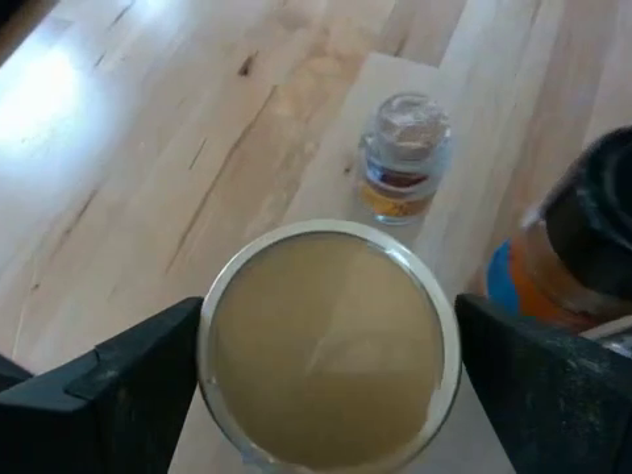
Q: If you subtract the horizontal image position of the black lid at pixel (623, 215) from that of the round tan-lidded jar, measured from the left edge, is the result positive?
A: no
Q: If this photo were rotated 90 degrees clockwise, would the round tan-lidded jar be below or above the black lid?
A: above
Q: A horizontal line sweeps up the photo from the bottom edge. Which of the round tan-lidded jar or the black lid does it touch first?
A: the round tan-lidded jar
